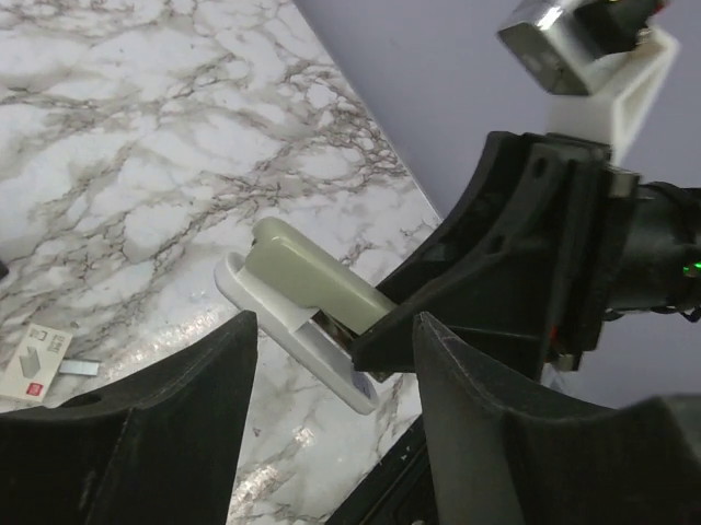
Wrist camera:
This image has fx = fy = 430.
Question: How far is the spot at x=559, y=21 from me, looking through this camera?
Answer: Around 0.154 m.

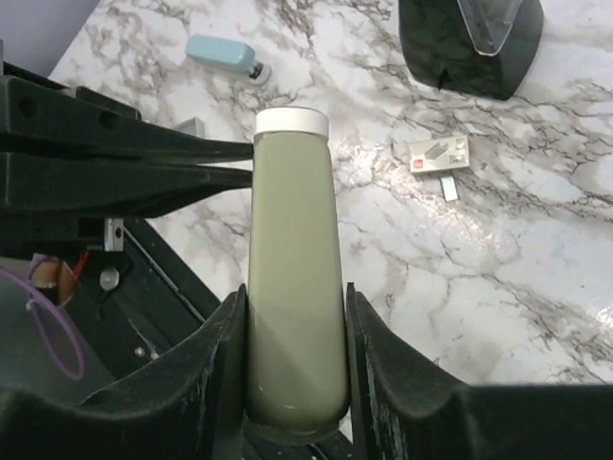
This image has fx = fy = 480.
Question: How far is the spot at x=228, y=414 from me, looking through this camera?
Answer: Around 0.089 m.

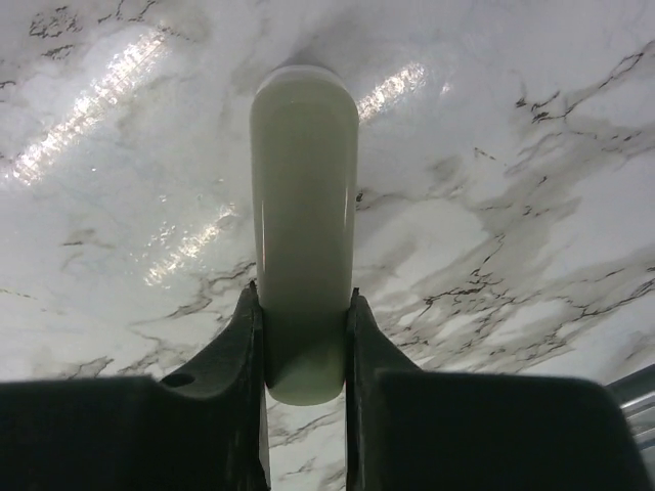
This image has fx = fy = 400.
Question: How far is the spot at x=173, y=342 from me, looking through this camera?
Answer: Around 0.186 m.

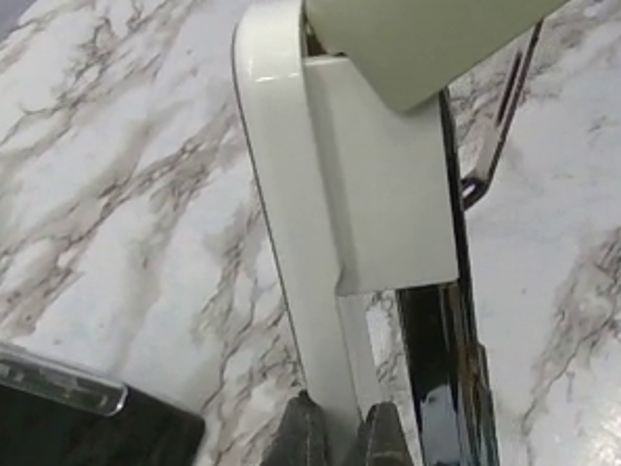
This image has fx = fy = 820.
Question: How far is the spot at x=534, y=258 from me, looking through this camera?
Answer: Around 0.428 m.

